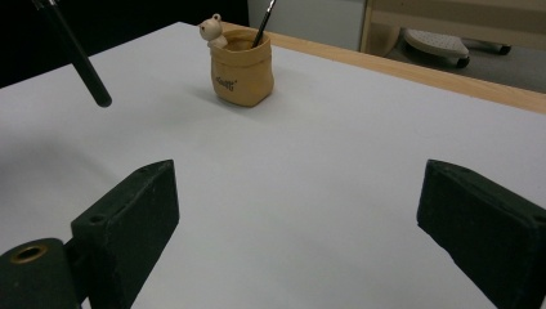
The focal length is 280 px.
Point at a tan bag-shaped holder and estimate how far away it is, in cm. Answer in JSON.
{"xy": [241, 74], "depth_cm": 33.8}
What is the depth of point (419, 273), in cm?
20.0
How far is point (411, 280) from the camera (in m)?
0.198
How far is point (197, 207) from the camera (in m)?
0.255
